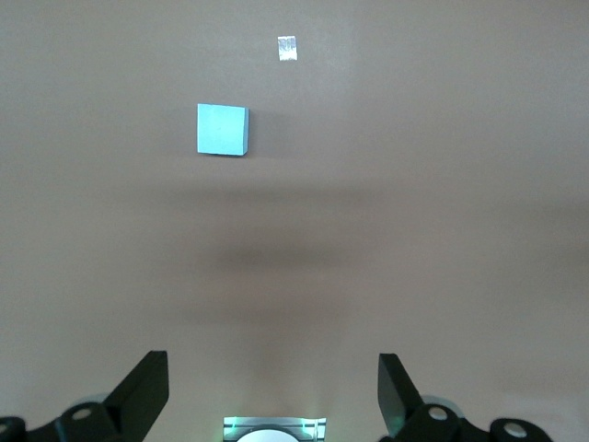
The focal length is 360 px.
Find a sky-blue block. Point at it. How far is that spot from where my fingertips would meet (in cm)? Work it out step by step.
Where the fingertips would meet: pixel (274, 359), depth ~ 16.4 cm
Sky-blue block: pixel (222, 126), depth ~ 46.0 cm
Forward = object depth - fingertip depth = 46.0 - 16.4 = 29.6 cm
Right of the fingertips ~ -8.7 cm
Down from the fingertips ~ -18.9 cm
Straight-line distance = sqrt(forward**2 + right**2 + down**2) = sqrt(29.6**2 + (-8.7)**2 + (-18.9)**2) = 36.2 cm
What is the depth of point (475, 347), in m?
0.658
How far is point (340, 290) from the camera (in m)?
0.609
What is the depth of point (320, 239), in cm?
57.8
